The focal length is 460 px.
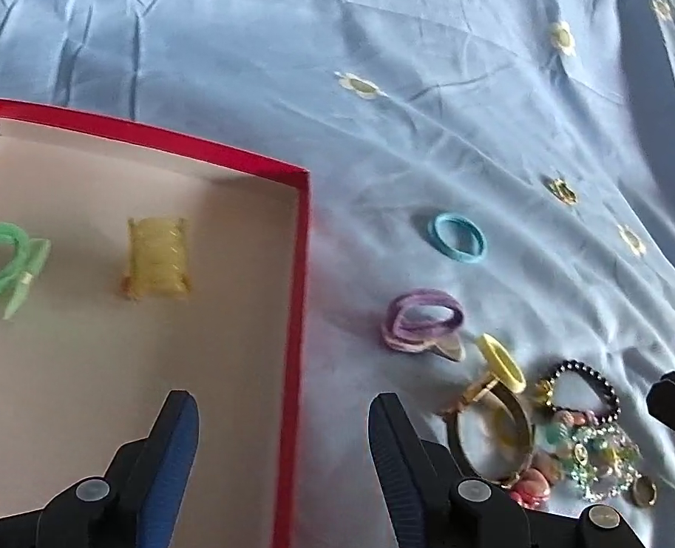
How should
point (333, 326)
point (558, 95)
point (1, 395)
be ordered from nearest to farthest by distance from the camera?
1. point (1, 395)
2. point (333, 326)
3. point (558, 95)

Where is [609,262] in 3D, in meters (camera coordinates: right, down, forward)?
(0.243, -0.012, 0.355)

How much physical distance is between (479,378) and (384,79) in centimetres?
30.5

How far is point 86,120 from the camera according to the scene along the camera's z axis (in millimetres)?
232

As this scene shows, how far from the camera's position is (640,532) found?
0.20 m

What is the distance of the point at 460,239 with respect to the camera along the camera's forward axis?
308mm

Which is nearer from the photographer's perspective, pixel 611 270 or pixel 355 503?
pixel 355 503

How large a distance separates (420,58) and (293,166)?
0.856ft

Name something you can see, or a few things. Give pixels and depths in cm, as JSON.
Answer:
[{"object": "red-rimmed box", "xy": [296, 276], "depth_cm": 22.7}]

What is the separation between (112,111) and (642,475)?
44.7 centimetres

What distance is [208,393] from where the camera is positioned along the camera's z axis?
7.37 inches

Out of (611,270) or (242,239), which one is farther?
(611,270)

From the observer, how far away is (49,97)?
0.28 m

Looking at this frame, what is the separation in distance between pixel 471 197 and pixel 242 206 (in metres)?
0.17

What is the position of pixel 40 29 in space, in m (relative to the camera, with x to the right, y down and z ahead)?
(-0.252, -0.221, 0.295)

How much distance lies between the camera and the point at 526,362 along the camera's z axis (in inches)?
10.55

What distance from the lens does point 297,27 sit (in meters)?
0.40

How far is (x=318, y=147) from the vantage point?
1.007 ft
